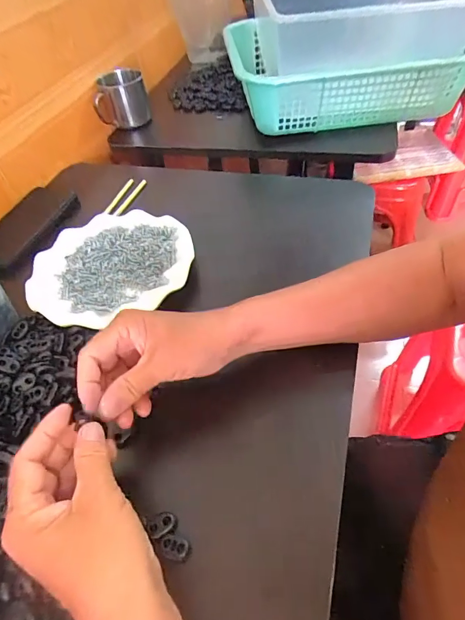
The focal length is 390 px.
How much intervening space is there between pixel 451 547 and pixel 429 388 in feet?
1.62

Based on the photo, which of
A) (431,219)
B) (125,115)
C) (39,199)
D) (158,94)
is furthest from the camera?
(431,219)

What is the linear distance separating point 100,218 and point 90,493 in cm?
36.1

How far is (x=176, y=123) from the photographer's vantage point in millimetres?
766

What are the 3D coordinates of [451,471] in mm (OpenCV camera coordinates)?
(190, 140, 341)

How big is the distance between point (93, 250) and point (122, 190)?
18.2cm

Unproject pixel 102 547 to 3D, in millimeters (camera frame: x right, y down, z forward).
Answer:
(-71, 129, 213)

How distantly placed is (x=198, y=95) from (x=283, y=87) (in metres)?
0.28

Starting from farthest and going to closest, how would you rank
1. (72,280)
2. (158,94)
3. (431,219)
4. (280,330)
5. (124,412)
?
(431,219) → (158,94) → (72,280) → (280,330) → (124,412)

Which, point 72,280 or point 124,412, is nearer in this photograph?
point 124,412

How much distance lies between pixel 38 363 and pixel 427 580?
1.228 ft

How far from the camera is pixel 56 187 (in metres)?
0.64

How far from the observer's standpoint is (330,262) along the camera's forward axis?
1.798 feet

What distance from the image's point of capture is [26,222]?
0.62 m

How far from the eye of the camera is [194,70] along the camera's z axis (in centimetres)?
88.0

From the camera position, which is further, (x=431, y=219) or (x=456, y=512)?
(x=431, y=219)

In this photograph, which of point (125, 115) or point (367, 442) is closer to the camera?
point (367, 442)

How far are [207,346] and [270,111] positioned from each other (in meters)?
0.47

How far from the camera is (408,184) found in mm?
1090

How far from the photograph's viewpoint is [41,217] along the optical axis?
630 mm

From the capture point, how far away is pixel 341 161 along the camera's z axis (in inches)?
24.24

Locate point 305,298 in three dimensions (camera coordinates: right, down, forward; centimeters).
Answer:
(6.3, -1.0, 33.5)

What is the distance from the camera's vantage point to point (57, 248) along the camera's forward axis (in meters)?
0.48
